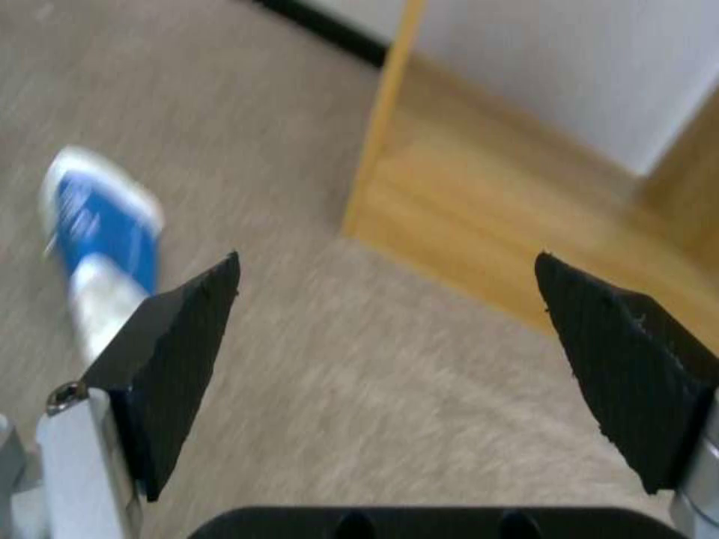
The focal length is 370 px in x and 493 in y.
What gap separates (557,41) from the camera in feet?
2.44

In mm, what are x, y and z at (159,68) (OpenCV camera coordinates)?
(-290, -218, 518)

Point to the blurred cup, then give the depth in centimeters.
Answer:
[105,224], 30.5 centimeters

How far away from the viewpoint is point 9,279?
11.52 inches

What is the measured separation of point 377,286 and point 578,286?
12.81 inches

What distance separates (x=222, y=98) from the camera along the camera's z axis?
531 millimetres

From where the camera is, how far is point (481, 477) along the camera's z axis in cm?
32.6

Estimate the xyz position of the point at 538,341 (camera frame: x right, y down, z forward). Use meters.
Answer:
(0.221, 0.068, 0.449)

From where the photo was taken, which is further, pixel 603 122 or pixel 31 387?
pixel 603 122

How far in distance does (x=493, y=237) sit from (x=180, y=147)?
39.1 centimetres

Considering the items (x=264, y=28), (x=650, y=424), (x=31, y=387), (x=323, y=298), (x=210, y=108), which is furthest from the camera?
(x=264, y=28)

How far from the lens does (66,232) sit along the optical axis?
0.30 metres

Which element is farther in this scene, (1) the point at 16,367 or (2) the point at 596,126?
(2) the point at 596,126

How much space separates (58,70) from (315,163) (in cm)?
32.6

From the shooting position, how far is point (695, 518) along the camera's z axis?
7.1 centimetres

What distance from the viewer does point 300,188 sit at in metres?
0.48

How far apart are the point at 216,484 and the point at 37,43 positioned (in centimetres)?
49.1

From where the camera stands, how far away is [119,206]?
1.042 feet
